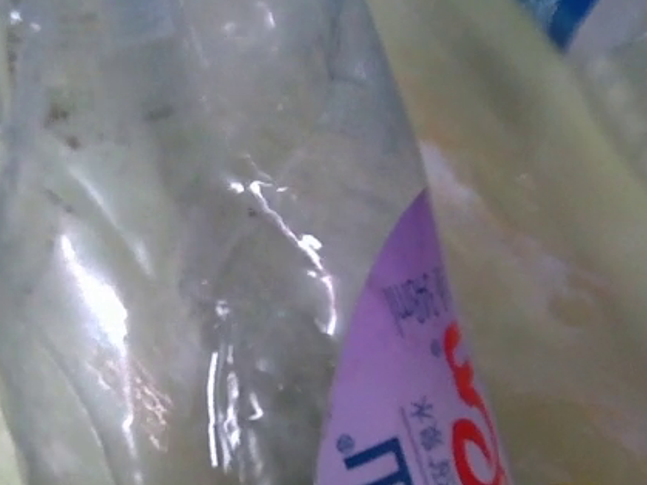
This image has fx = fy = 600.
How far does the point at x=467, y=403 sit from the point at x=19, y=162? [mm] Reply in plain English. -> The distance separating the point at x=19, y=162 and the point at x=467, y=403 is roughly 85 millimeters.
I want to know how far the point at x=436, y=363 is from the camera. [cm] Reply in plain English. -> In camera coordinates, the point at x=436, y=363 has a depth of 6.3 centimeters.
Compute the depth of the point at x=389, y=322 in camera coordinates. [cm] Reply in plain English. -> The camera sees the point at x=389, y=322 at a depth of 6.3 centimeters.
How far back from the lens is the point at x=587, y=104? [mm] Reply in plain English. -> From the viewpoint of this photo, the point at x=587, y=104 is 97 millimeters away.
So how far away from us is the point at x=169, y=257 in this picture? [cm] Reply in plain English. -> Seen from the camera, the point at x=169, y=257 lies at a depth of 9.6 centimeters.
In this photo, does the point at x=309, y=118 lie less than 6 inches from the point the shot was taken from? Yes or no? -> Yes
